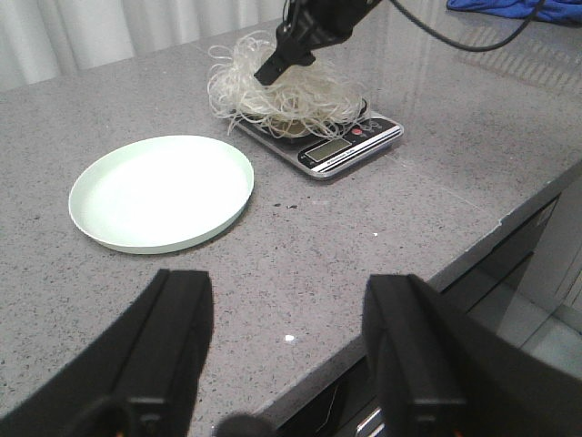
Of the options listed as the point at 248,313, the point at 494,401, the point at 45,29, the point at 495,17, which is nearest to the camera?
the point at 494,401

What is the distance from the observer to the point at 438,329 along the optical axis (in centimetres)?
8.9

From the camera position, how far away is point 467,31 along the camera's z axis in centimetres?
86.4

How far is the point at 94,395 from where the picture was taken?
7.0 centimetres

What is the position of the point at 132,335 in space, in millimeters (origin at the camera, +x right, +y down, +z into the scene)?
(-30, 26, 85)

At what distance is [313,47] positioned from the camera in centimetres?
44.3

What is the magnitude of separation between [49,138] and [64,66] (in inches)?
9.07

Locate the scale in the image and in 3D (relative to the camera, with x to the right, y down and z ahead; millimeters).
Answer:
(350, 145), at (67, -61, 509)

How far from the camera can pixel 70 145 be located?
0.561 metres

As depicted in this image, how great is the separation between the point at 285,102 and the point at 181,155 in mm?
140

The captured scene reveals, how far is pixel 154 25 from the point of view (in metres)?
0.805

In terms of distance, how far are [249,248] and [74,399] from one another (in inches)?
13.53

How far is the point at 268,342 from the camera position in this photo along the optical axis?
13.25 inches

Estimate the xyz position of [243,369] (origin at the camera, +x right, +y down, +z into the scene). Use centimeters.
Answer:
(-3.5, 12.2, 32.1)

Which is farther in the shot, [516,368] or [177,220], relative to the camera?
[177,220]

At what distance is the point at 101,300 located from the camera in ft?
1.215

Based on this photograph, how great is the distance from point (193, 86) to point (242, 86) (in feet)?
0.737

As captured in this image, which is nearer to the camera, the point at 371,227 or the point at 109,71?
the point at 371,227
